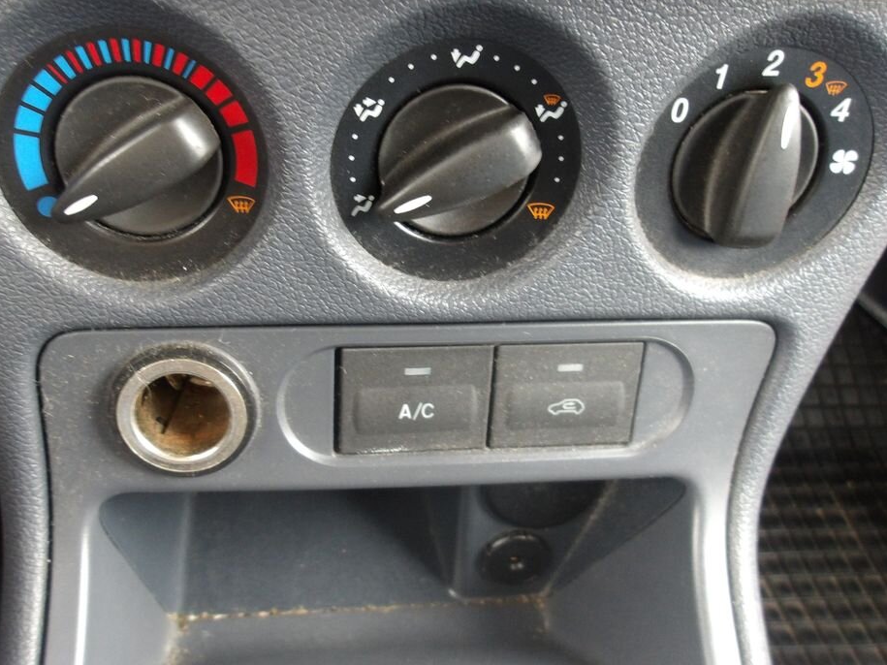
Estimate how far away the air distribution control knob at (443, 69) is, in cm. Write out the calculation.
Edge pixels: (331, 158), (581, 158)
True size ≈ 5.3 cm
Apparent size = 581 − 331 = 250 px
Focal length ≈ 770 px
Distance from the camera = focal length × true size / apparent size = 770 × 5.3 / 250 = 16.3 cm
